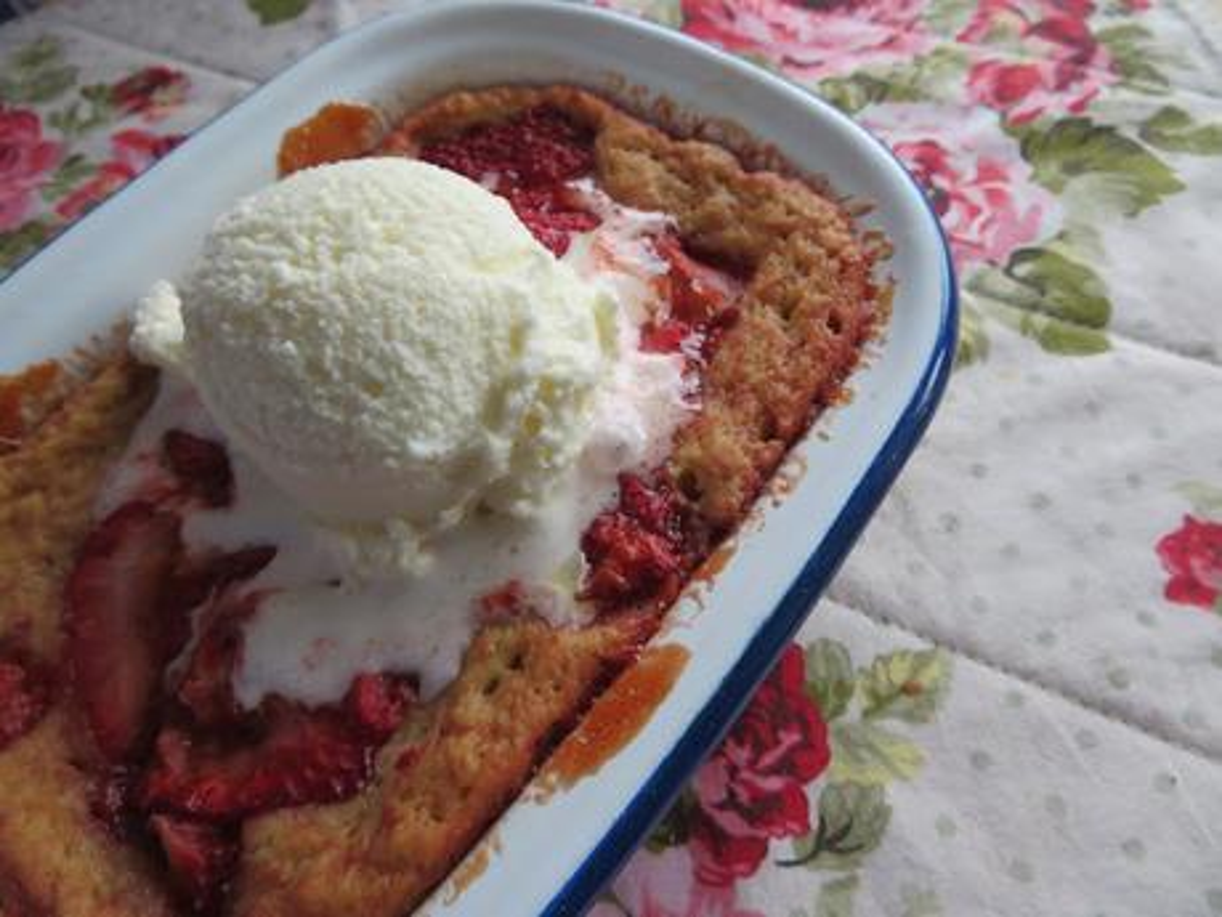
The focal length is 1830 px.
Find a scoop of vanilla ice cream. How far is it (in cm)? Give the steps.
Position in the image: (389, 341)
Edge pixels: (155, 288), (591, 400)
Size in the image = sqrt((591 - 155)^2 + (400 - 288)^2) = 450 px
Actual size: about 5.9 cm
Depth = focal length * actual size / size in the image = 1830 * 5.9 / 450 = 24.0 cm
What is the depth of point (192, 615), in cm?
24.8
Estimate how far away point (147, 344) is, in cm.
26.4
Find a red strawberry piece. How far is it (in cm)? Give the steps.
Position in the image: (120, 623)
Edge pixels: (107, 758), (131, 503)
Size in the image = sqrt((131 - 107)^2 + (758 - 503)^2) = 256 px
Actual size: about 3.4 cm
Depth = focal length * actual size / size in the image = 1830 * 3.4 / 256 = 24.3 cm
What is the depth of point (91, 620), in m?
0.246
